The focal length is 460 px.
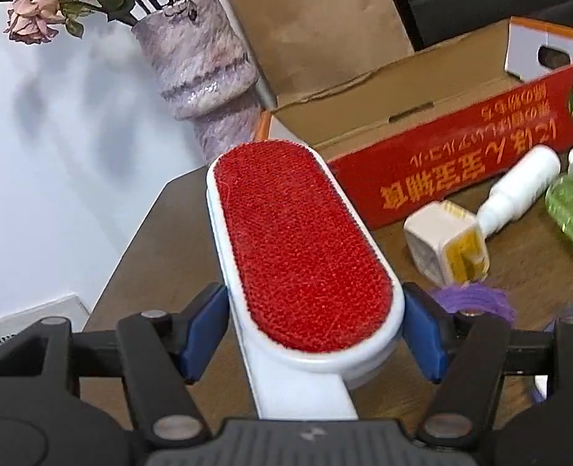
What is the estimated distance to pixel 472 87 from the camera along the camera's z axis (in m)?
0.509

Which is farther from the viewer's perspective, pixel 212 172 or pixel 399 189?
pixel 399 189

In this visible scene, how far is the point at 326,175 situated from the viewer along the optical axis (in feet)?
0.604

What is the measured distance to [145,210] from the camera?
0.788 m

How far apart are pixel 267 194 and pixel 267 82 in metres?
0.523

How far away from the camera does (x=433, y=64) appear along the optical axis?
1.630 ft

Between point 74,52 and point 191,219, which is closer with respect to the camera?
point 191,219

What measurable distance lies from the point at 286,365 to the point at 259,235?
5.1 centimetres

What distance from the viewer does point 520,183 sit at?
0.909 feet

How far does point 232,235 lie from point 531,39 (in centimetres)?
44.2

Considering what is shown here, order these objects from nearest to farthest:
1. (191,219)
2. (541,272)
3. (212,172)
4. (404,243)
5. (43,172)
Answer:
1. (212,172)
2. (541,272)
3. (404,243)
4. (191,219)
5. (43,172)

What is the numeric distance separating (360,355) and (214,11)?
20.66 inches

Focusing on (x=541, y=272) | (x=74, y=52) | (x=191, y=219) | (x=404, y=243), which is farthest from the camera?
(x=74, y=52)

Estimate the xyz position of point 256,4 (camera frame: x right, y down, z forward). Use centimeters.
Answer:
(-4.3, -30.4, 56.6)

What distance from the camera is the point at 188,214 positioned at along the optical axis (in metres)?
0.560

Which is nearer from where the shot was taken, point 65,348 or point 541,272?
point 65,348

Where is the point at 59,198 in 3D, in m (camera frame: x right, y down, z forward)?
(-0.424, -0.054, 0.787)

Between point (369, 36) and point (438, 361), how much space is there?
1.737 feet

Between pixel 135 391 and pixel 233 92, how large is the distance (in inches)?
20.76

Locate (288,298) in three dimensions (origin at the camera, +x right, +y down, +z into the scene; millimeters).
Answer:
(1, 19, 135)

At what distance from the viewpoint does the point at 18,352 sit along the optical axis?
0.083m

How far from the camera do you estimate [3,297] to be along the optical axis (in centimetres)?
93.0

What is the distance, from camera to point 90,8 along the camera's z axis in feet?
1.603
